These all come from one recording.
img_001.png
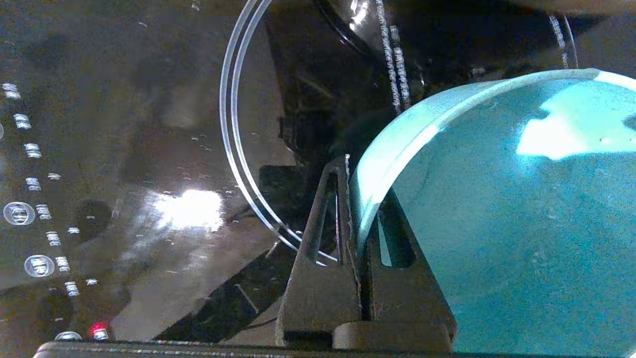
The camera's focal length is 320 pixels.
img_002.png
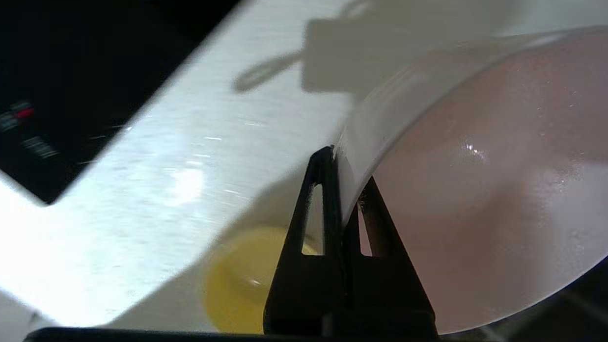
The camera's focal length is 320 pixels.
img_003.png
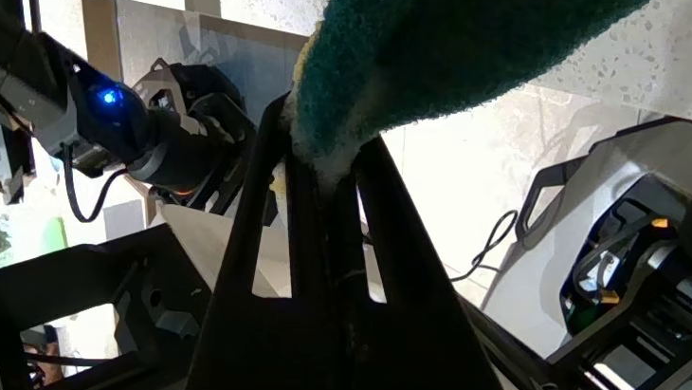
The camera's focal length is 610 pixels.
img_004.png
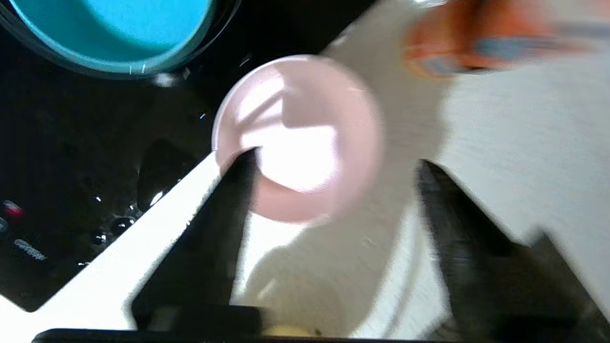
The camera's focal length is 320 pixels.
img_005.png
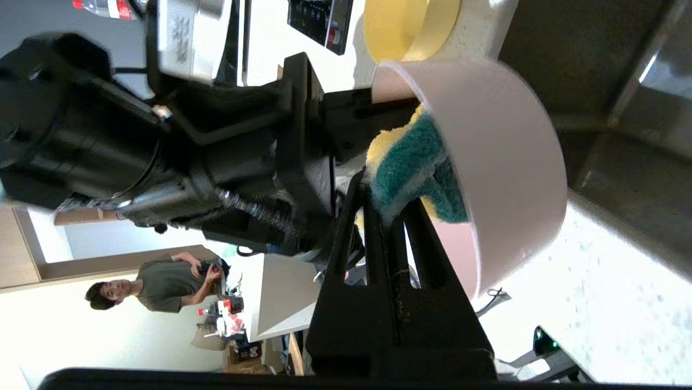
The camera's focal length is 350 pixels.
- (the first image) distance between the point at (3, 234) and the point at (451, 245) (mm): 244
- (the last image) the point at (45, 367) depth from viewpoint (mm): 3091
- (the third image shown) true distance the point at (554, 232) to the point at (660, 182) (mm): 202
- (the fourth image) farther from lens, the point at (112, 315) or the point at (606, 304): point at (606, 304)
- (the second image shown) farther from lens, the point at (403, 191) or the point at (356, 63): point at (356, 63)
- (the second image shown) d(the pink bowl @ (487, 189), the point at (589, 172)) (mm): 41
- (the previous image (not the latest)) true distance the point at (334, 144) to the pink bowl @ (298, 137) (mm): 34
